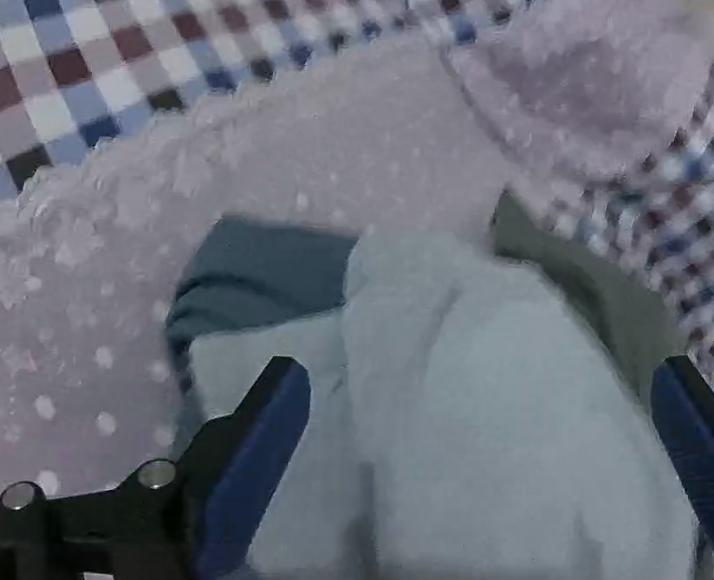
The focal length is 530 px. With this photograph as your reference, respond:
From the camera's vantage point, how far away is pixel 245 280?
0.25 metres

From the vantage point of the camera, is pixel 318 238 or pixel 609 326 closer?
pixel 318 238

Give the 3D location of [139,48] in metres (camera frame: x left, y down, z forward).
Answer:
(0.149, -0.146, 0.300)

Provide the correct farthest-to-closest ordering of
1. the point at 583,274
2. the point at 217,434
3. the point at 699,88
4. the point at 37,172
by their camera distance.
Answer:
1. the point at 699,88
2. the point at 583,274
3. the point at 37,172
4. the point at 217,434

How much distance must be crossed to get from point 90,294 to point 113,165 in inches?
2.97

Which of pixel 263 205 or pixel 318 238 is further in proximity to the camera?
pixel 263 205

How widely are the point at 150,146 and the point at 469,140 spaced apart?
1.095ft

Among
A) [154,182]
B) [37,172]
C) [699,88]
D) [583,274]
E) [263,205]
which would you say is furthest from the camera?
[699,88]

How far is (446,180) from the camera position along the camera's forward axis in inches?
18.37

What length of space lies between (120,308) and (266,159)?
147mm

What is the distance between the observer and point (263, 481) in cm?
9.3

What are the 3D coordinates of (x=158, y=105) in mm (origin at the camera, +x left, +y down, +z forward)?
(128, -108, 301)

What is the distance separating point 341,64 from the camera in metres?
0.43

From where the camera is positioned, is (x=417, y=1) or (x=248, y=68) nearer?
(x=248, y=68)

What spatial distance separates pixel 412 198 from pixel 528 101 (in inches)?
9.79

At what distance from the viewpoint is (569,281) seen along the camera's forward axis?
387 mm

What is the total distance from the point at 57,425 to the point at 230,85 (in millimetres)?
246

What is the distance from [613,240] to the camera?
605 mm

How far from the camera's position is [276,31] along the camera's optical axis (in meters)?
0.39

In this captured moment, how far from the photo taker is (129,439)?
229mm

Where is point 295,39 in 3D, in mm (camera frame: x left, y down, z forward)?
(58, -201, 401)

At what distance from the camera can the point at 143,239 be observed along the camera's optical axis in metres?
0.27

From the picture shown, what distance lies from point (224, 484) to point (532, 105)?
0.59 metres
